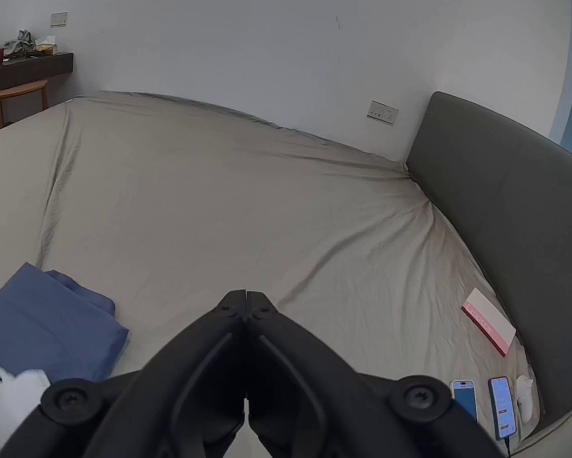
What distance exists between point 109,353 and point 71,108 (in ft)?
4.060

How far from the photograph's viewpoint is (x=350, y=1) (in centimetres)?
92.9

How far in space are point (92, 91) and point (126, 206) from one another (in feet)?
4.495

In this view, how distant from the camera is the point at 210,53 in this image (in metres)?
1.092

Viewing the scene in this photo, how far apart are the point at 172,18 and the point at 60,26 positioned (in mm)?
918

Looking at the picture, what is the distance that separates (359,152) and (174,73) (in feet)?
3.811

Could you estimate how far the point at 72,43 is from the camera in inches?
36.07

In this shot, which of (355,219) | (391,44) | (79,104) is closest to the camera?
(355,219)

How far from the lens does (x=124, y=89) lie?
1.174 meters

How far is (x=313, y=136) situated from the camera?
1345 mm

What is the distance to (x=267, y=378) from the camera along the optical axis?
0.082 metres

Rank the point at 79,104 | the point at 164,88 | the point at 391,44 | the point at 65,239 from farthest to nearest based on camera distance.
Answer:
1. the point at 164,88
2. the point at 391,44
3. the point at 79,104
4. the point at 65,239

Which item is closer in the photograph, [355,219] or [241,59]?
[355,219]

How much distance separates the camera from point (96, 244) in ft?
1.336

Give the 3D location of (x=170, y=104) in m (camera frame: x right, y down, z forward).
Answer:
(-0.633, -0.688, 1.187)

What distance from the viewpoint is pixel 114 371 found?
0.268 meters

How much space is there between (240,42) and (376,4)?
78.4 centimetres

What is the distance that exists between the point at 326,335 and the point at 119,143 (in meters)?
0.860

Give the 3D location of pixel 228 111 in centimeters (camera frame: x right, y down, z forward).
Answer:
(-31.4, -65.6, 128.4)

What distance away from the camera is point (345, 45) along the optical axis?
1.082m

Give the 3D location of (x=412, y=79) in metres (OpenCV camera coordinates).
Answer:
(0.766, -0.805, 1.184)

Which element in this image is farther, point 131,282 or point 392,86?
point 392,86

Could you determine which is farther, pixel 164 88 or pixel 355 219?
pixel 164 88
